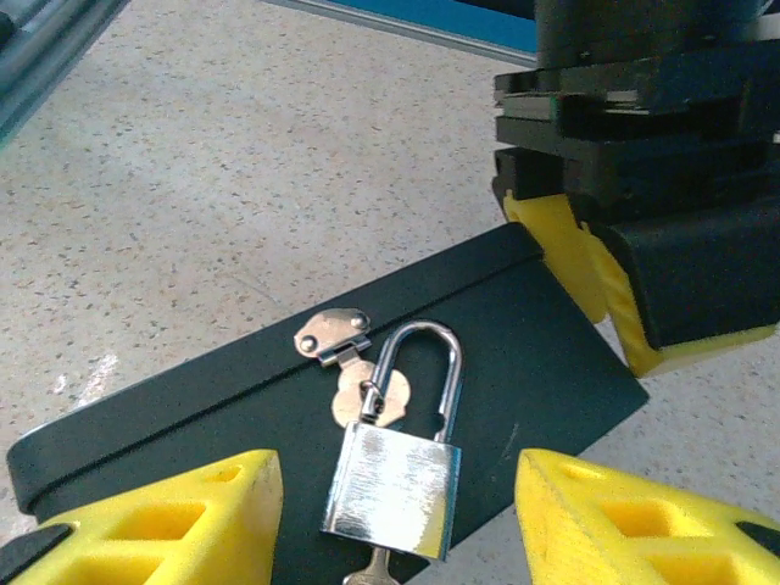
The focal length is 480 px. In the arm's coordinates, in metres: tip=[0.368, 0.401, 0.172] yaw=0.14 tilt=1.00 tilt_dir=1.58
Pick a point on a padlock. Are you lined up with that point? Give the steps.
Padlock: at (393, 482)
Spot straight below the gripper: (379, 493)
Offset right in the picture ~ 0.003 m
Offset up in the picture ~ 0.003 m
Picture right, in the arm's axes = (cos(yaw), sin(yaw)) = (cos(0.14), sin(0.14)) = (0.990, 0.140)
Picture up, in the arm's axes = (-sin(yaw), cos(yaw)) = (-0.140, 0.990)
Move = offset right * picture right + offset up * picture up = 0.003 * (0.990, 0.140) + 0.003 * (-0.140, 0.990) = (0.003, 0.003) m
New position = tip + move = (0.368, 0.401) + (0.003, 0.003) = (0.371, 0.404) m
Length of the move = sqrt(0.003**2 + 0.003**2) = 0.004 m
Lined up (within 0.02 m)? 0.004 < 0.02, so yes
